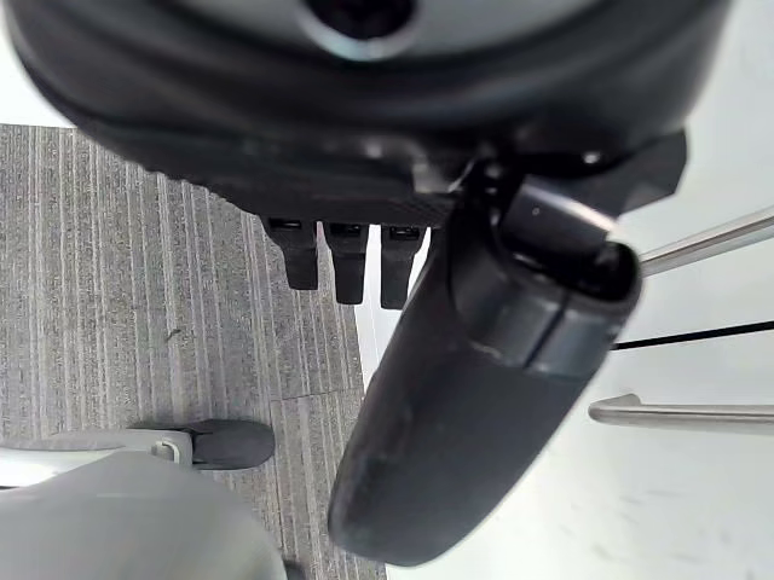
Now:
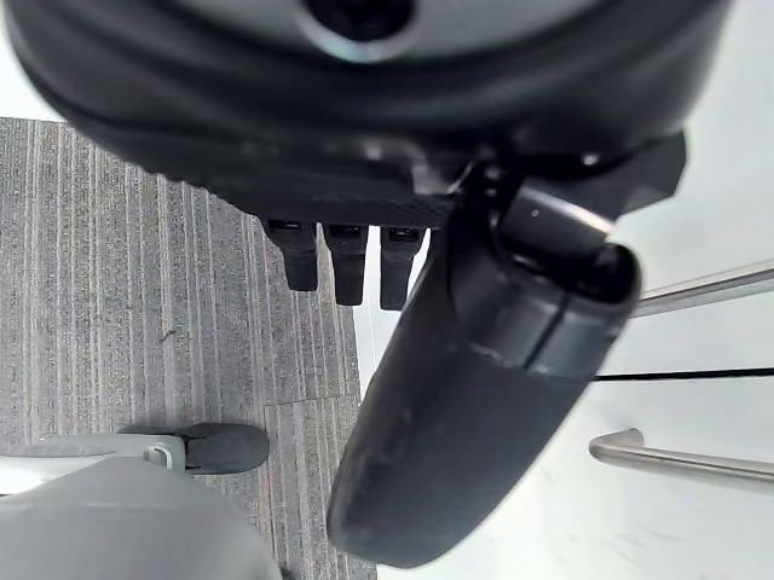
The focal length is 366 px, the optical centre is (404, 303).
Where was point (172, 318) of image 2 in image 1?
[176, 317]
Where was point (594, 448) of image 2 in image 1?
[593, 411]
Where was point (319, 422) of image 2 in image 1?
[324, 416]
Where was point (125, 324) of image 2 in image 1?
[130, 324]
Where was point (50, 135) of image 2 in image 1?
[51, 141]
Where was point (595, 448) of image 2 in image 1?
[595, 411]
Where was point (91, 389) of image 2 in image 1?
[98, 388]
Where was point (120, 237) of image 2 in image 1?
[122, 239]
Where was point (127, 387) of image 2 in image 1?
[134, 385]
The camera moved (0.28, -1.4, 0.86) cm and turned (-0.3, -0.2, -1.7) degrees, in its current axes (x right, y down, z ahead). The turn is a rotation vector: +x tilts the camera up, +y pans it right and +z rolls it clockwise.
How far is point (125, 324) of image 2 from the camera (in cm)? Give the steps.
Match in image 1: (130, 324)
Lens distortion: small
Corrected for the turn = (130, 324) rotated by (0.3, 0.2, 1.7) degrees = (132, 314)
Shift in y = 314 - 324 = -10 px
Pixels from centre = 314 - 303 = 11 px
Depth = (focal length * move down - pixels from centre * move ahead) / shift = (366 * (-1.4) - 11 * 0.86) / (-10) = (-512.4 - 9.46) / (-10) = -521.86 / (-10) = 52.2 cm
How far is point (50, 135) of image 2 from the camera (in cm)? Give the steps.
Match in image 1: (51, 141)
Lens distortion: small
Corrected for the turn = (51, 141) rotated by (0.3, 0.2, 1.7) degrees = (58, 129)
Shift in x = 58 - 50 = 8 px, too small to triangulate
Depth by eye ~ 53.9 cm
